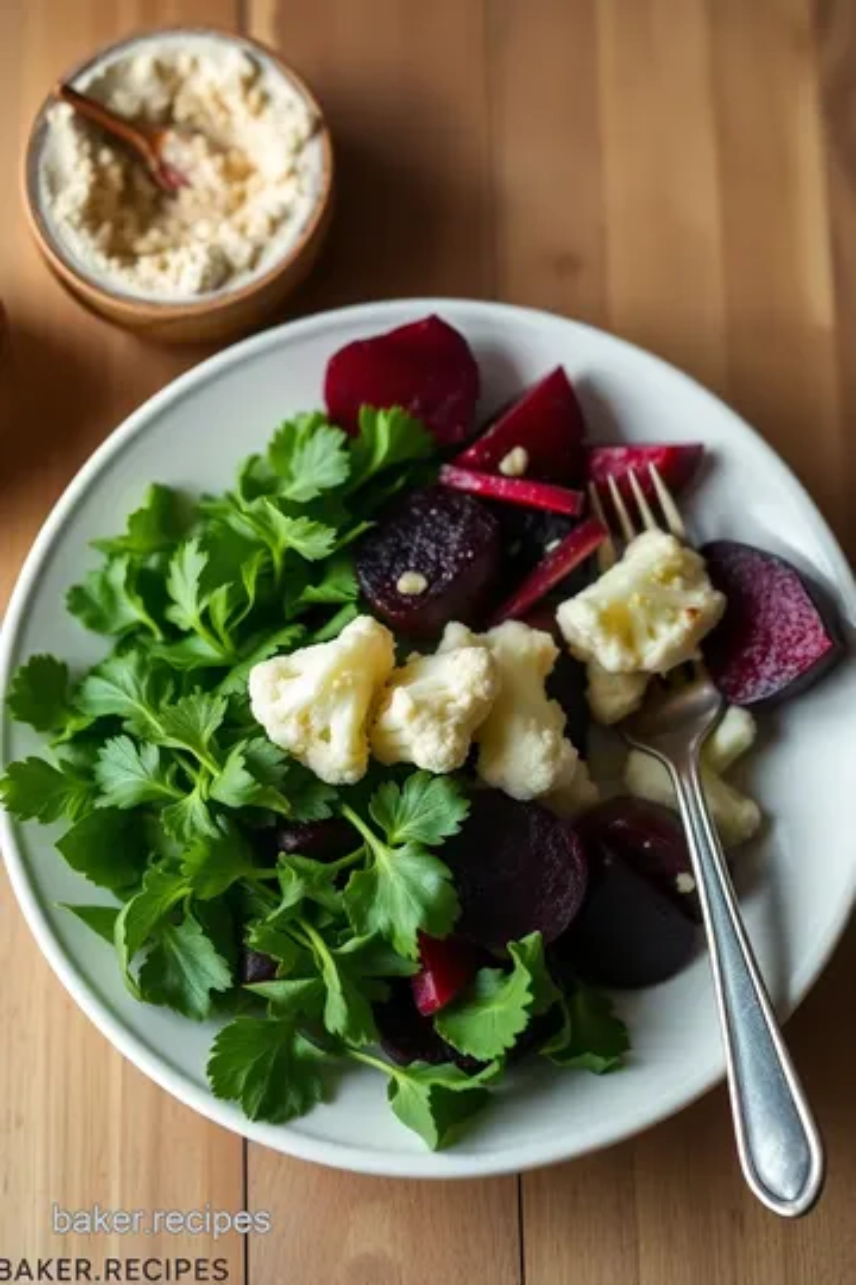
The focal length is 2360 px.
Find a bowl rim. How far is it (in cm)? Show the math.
Location: (148, 303)
Endpoints: (51, 267), (315, 96)
Size in pixels = sqrt((315 - 51)^2 + (267 - 96)^2) = 315 px
Actual size ≈ 8.8 cm
Depth = focal length * actual size / size in pixels = 2360 * 8.8 / 315 = 65.9 cm
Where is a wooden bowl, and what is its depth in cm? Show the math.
Location: (205, 308)
Endpoints: (24, 189), (312, 265)
Size in pixels = sqrt((312 - 24)^2 + (265 - 189)^2) = 298 px
Actual size ≈ 8.4 cm
Depth = focal length * actual size / size in pixels = 2360 * 8.4 / 298 = 66.5 cm
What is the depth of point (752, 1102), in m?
0.591
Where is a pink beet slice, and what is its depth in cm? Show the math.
Location: (766, 627)
Endpoints: (735, 541), (790, 693)
Size in pixels = sqrt((790 - 735)^2 + (693 - 541)^2) = 162 px
Actual size ≈ 4.4 cm
Depth = focal length * actual size / size in pixels = 2360 * 4.4 / 162 = 64.1 cm
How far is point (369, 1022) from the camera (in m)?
0.597
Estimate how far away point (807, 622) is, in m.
0.629
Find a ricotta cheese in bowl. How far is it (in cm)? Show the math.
Location: (203, 141)
Endpoints: (53, 239), (310, 101)
Size in pixels = sqrt((310 - 53)^2 + (239 - 101)^2) = 292 px
Actual size ≈ 8.4 cm
Depth = focal length * actual size / size in pixels = 2360 * 8.4 / 292 = 67.9 cm
